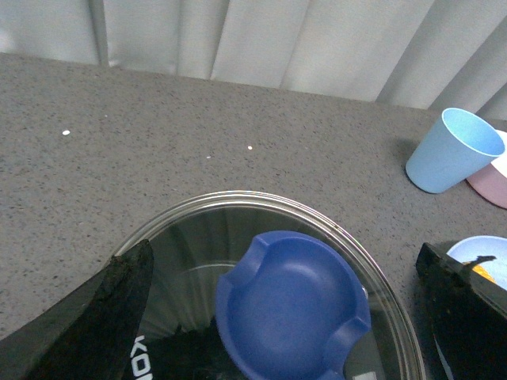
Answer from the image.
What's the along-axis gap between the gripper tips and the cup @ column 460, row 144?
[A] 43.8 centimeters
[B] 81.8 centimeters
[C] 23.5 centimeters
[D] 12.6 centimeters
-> [C]
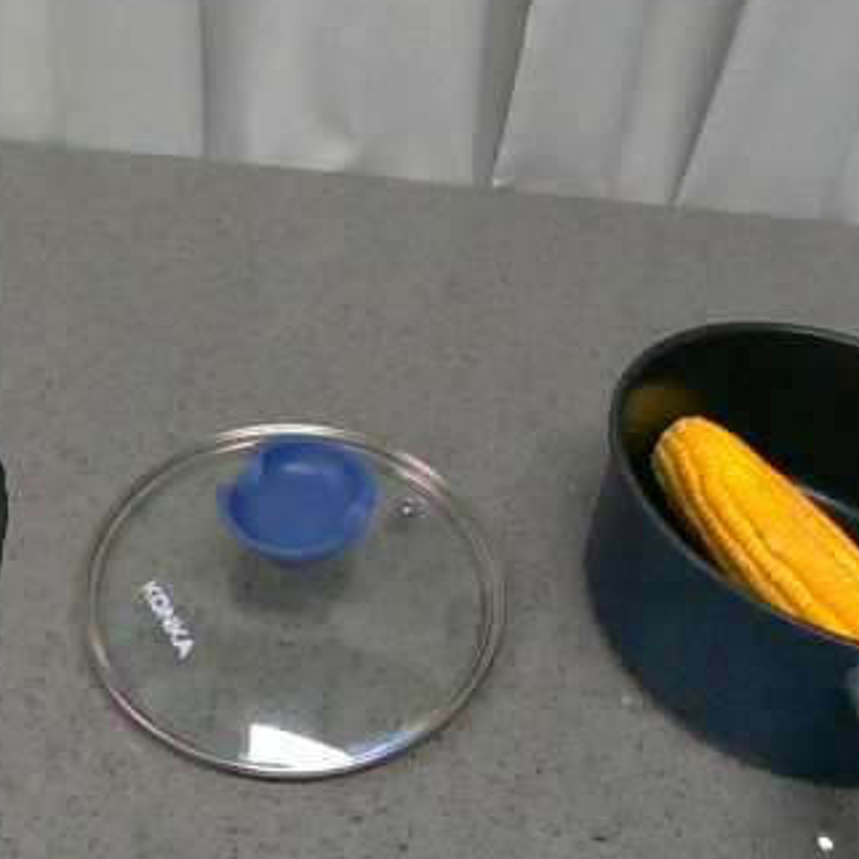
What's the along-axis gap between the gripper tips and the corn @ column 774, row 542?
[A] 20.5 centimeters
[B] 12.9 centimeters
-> [A]
